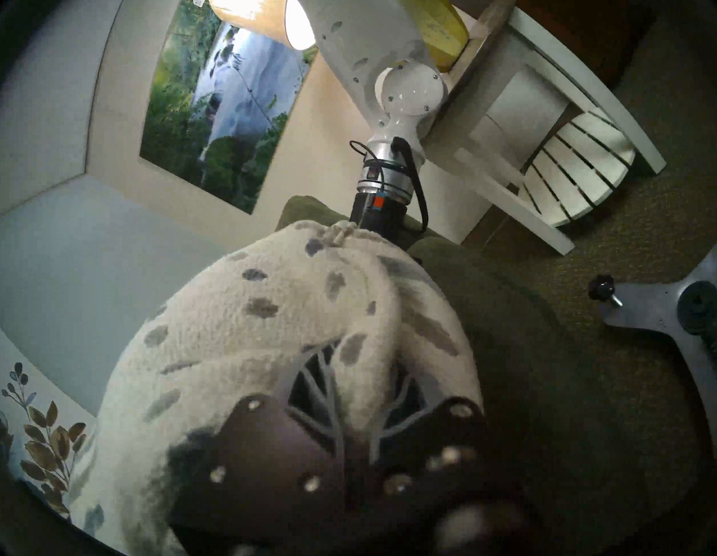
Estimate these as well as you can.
Taking depth into account, pixel (408, 81) and pixel (205, 147) are 1.514 metres apart.
The camera's distance to pixel (180, 138) comes out to 1.396 metres.
The camera's distance to pixel (544, 195) comes out to 0.885 metres.
The range from the camera to pixel (205, 147) is 1.418 metres.
The 3D distance between pixel (297, 204) and pixel (432, 31) comes to 0.581 metres.
